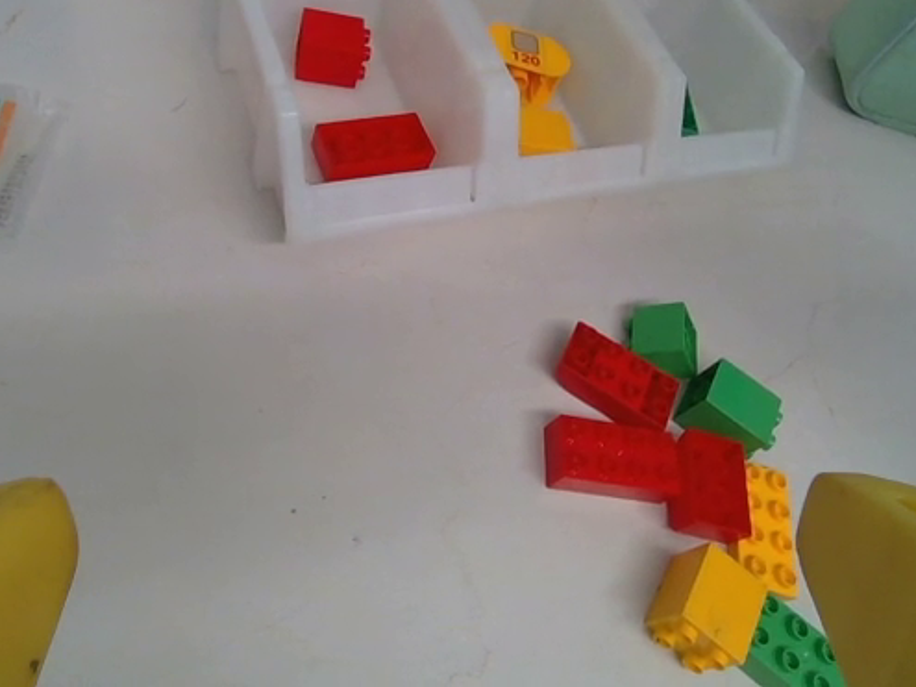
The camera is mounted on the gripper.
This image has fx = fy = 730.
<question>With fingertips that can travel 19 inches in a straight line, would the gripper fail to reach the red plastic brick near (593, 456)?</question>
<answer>Nope.</answer>
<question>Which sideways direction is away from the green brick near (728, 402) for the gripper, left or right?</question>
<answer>Left.</answer>
